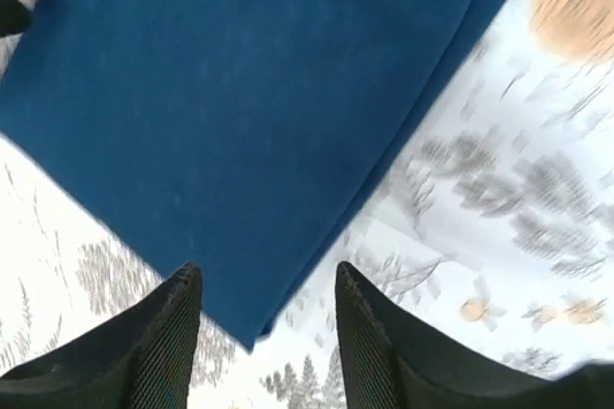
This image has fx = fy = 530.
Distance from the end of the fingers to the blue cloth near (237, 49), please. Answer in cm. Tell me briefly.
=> About 14.3 centimeters straight-line.
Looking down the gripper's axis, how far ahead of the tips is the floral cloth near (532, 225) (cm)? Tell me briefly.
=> The floral cloth near (532, 225): 5.1 centimeters.
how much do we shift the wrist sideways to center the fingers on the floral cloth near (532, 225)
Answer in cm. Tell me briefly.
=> 10.8 centimeters to the right, more or less.
